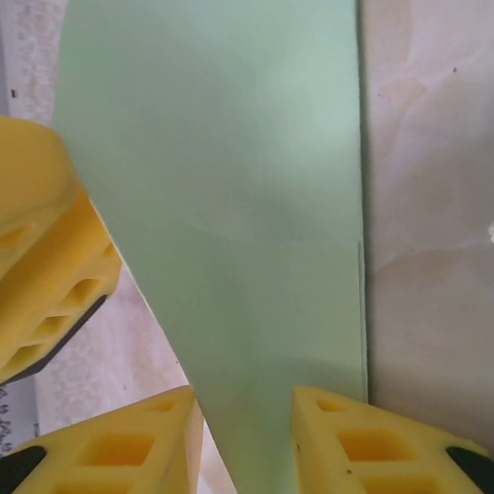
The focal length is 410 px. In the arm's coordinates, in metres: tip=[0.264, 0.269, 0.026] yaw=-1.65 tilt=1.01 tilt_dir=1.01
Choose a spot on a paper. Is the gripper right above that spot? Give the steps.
Paper: at (207, 118)
Spot straight below the gripper: (276, 395)
Offset right in the image ≈ -0.011 m
Offset up in the image ≈ 0.066 m
Image right, in the arm's axes = (cos(yaw), sin(yaw)) = (cos(-1.65), sin(-1.65)) = (-0.079, -0.997)
Image up, in the arm's axes = (-sin(yaw), cos(yaw)) = (0.997, -0.079)
Move = offset right * image right + offset up * image up = -0.011 * (-0.079, -0.997) + 0.066 * (0.997, -0.079) = (0.067, 0.006) m
New position = tip + move = (0.264, 0.269) + (0.067, 0.006) = (0.331, 0.275) m
Distance to move = sqrt(0.067^2 + 0.006^2) = 0.067 m
Lined up (within 0.02 m)? 0.067 >= 0.02, so no
